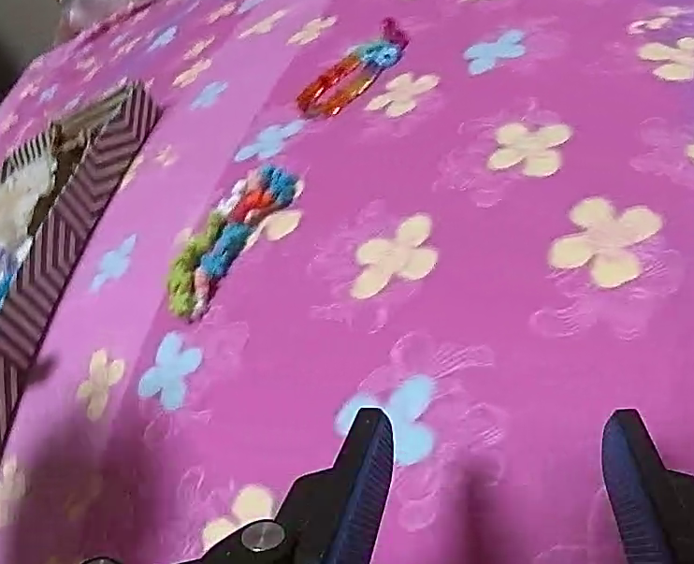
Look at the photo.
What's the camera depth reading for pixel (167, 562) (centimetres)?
19.2 centimeters
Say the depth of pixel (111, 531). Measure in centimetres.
21.3 centimeters
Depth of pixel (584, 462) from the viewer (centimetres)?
14.6 centimeters
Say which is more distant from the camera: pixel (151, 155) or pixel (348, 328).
pixel (151, 155)
